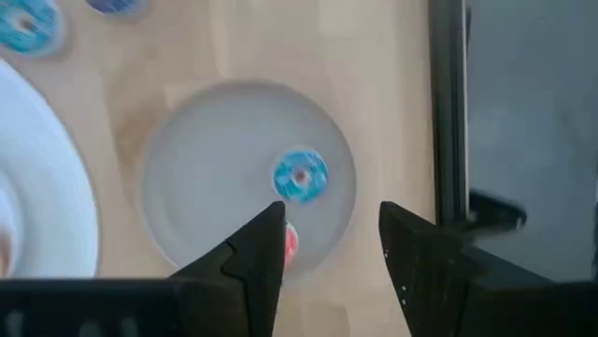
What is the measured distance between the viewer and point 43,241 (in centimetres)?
25.7

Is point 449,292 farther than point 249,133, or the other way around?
point 249,133

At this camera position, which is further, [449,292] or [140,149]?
[140,149]

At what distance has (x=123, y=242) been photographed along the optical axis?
274mm

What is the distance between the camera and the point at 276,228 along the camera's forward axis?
9.1 centimetres

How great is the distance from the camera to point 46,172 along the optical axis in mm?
249

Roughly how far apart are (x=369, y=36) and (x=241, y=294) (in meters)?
0.26

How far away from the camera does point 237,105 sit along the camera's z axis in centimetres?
25.9

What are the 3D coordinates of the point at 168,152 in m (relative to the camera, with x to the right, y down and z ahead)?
(-0.110, -0.014, 0.256)

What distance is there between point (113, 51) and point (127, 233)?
15.7 cm

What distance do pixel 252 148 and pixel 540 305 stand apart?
0.24 metres

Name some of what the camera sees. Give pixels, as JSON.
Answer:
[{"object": "tiny blue ring", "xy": [299, 175]}]

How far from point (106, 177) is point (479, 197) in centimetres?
35.3

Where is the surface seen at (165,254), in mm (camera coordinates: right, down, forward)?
(-114, 74, 261)

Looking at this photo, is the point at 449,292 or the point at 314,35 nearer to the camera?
the point at 449,292

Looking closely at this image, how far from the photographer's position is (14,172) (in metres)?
0.24

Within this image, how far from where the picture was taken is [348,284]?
30.7 centimetres

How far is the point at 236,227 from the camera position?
27.9 centimetres
